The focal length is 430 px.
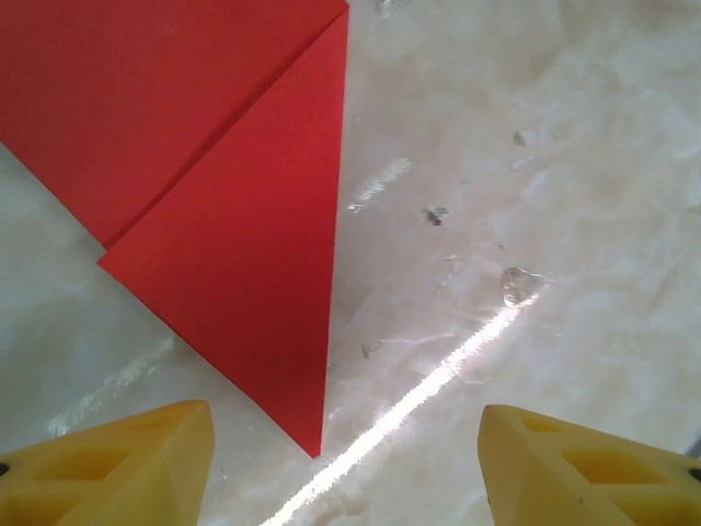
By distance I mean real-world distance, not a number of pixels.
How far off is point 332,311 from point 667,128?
16.3 cm

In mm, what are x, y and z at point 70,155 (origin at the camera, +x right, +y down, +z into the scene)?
(-83, -34, 130)

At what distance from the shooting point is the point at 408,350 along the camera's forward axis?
159mm

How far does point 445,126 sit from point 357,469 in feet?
0.429

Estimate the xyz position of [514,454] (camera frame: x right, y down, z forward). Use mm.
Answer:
(31, 34, 76)

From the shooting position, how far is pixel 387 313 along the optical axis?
15.8cm

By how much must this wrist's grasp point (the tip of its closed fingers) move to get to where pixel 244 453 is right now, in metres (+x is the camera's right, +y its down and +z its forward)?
(-0.035, 0.030, 0.054)

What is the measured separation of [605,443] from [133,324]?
5.25 inches

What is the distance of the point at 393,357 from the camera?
6.22 inches

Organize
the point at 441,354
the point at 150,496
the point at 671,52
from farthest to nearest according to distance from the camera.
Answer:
the point at 671,52 > the point at 441,354 > the point at 150,496

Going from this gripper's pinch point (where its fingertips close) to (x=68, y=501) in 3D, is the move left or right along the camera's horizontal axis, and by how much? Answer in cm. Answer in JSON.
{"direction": "left", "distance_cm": 3.8}

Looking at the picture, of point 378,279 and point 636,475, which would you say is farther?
point 378,279

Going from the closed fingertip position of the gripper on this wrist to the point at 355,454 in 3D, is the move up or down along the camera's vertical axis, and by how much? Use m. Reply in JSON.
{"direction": "down", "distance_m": 0.034}

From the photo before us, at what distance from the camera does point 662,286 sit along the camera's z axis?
0.181 metres

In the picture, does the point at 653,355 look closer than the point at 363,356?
No

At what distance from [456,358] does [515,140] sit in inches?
3.45

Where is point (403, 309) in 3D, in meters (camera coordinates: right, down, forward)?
(0.022, 0.016, 0.159)

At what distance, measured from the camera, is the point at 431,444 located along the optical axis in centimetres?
16.1

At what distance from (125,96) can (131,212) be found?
0.035 metres

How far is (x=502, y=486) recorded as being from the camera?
8.2cm

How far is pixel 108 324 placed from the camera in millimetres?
140

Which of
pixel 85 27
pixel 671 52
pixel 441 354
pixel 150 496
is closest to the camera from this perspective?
pixel 150 496

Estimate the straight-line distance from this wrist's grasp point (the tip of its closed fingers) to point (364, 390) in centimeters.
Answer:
6.4

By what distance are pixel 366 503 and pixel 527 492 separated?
100 mm

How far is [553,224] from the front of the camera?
0.560 feet

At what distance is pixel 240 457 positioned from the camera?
14.8 cm
